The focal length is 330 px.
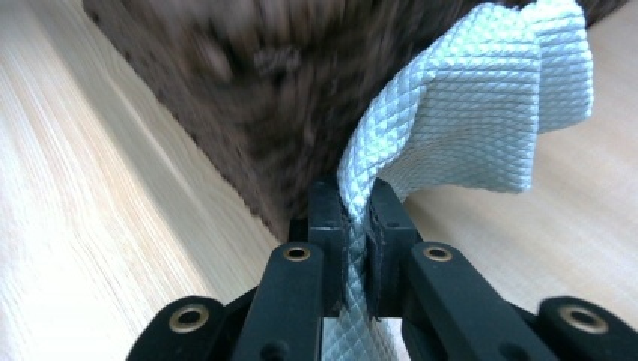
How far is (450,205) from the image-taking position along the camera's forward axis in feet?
0.537

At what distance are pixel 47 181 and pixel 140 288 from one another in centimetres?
9.3

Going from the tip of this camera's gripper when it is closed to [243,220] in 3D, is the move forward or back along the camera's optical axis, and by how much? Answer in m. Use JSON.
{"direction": "forward", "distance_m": 0.054}

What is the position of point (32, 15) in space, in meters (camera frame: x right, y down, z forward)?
(-0.235, -0.135, 0.268)

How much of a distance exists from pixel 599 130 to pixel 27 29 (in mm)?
406

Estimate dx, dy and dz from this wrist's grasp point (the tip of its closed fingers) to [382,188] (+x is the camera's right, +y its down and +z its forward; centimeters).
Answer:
(1.0, -0.4, -1.9)

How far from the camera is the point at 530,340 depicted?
0.153 feet

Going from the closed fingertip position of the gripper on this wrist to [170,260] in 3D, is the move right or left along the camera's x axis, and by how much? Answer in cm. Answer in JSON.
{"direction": "left", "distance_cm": 8.0}

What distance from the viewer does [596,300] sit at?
0.139m

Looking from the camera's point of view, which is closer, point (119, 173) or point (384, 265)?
point (384, 265)

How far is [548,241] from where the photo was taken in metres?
0.152

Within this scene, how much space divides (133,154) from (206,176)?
1.97 inches

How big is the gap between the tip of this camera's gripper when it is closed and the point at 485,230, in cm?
8.6

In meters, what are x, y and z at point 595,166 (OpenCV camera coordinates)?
(0.145, -0.007, 0.170)

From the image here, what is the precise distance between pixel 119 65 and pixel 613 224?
1.015 ft

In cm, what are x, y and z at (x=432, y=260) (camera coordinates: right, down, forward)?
(2.4, 1.7, 6.7)

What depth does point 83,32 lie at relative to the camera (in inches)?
9.98

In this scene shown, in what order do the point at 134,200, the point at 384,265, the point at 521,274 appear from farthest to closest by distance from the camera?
the point at 134,200 > the point at 521,274 > the point at 384,265

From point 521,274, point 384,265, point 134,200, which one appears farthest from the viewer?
point 134,200

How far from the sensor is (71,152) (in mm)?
194

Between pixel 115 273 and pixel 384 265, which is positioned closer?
pixel 384 265

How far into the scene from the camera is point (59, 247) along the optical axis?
0.164 metres

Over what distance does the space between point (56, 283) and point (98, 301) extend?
2.5 cm

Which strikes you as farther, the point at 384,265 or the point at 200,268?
the point at 200,268

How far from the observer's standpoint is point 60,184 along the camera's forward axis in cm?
18.3

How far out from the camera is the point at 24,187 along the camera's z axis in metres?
0.183
